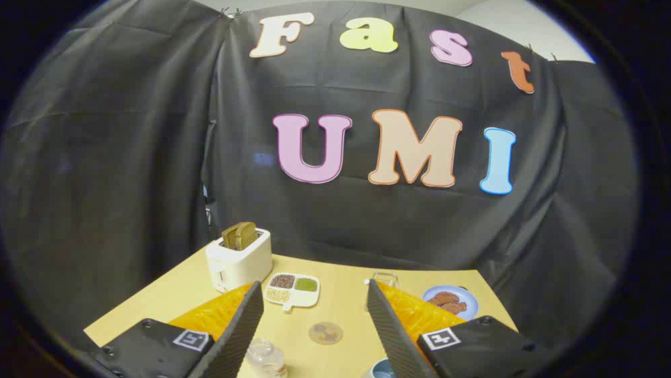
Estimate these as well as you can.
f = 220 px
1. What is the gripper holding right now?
Nothing, it is empty.
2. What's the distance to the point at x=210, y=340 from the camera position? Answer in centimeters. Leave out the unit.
5.7
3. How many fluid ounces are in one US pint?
There are 16 US fluid ounces in one US pint.
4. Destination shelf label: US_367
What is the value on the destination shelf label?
The destination shelf label reads US_367.
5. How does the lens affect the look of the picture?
Wide fisheye view with dark rounded corners.
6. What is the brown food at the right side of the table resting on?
The brown food is on a blue plate.
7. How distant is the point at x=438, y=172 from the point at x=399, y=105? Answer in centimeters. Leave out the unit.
32.3
